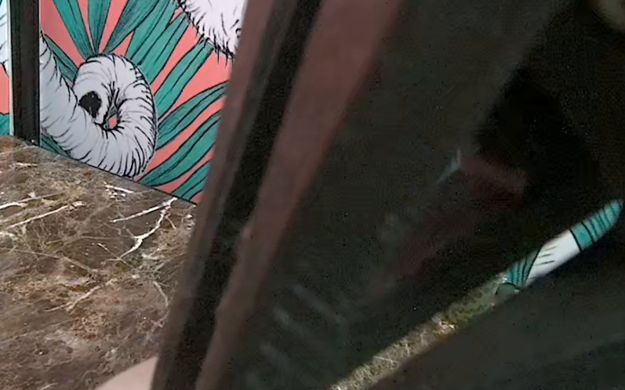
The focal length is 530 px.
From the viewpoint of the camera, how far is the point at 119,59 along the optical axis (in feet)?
2.59

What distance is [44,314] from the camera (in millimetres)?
434

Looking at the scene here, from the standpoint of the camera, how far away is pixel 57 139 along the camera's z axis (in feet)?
2.79

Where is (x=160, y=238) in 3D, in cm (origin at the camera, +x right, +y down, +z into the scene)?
(-18.1, 5.0, 60.5)

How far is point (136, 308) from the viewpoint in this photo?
1.549ft

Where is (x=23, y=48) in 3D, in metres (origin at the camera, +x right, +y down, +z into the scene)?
(-0.454, -0.211, 0.816)

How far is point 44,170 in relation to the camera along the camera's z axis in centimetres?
69.5

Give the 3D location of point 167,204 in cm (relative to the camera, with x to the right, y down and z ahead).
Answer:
(-19.5, 1.4, 68.9)

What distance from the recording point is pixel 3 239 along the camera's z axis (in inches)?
20.54

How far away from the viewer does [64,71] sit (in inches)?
32.41

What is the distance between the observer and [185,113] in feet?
2.54

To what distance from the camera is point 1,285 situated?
1.491ft
